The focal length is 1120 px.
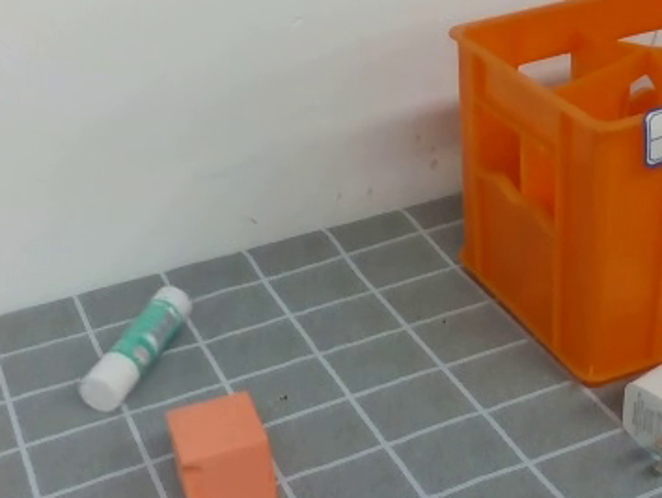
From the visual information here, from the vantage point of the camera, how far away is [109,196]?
63.8 centimetres

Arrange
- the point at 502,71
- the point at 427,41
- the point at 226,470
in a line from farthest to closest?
the point at 427,41
the point at 502,71
the point at 226,470

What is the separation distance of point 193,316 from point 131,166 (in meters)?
0.09

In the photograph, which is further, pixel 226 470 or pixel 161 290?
pixel 161 290

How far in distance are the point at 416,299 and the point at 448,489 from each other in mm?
152

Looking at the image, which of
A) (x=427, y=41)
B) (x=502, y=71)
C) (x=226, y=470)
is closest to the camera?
(x=226, y=470)

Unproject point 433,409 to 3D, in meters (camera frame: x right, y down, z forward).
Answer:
(0.049, 0.077, 0.537)

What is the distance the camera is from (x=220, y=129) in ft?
2.11

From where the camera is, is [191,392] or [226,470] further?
[191,392]

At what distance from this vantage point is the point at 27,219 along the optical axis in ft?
2.06

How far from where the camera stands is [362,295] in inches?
24.72

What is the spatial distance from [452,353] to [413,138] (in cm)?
16.5

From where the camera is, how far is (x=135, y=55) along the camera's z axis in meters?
0.60

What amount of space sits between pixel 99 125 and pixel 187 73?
0.06 m

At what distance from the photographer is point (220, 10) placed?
610 millimetres

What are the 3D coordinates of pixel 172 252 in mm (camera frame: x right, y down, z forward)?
(-94, 2, 669)

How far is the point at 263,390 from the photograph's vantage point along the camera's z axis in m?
0.56

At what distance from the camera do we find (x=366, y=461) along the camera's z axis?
20.08 inches

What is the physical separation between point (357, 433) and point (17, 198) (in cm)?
23.5

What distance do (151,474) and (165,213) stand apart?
0.19 meters

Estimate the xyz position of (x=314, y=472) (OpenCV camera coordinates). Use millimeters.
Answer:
(-8, 102, 507)

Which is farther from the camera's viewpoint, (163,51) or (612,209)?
(163,51)

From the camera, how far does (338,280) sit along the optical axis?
0.64 m
